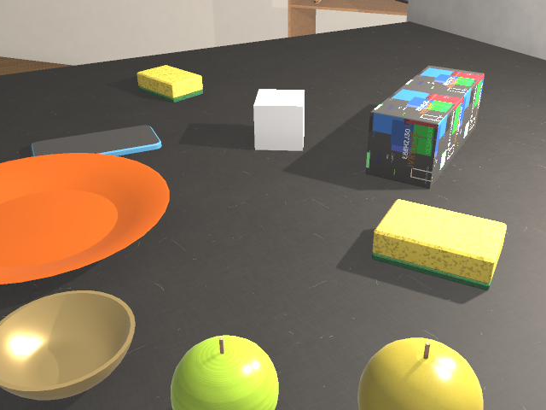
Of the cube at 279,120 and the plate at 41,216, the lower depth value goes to the plate.
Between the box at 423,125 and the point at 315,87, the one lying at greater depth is the point at 315,87.
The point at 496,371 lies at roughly 37.7 cm from the camera.
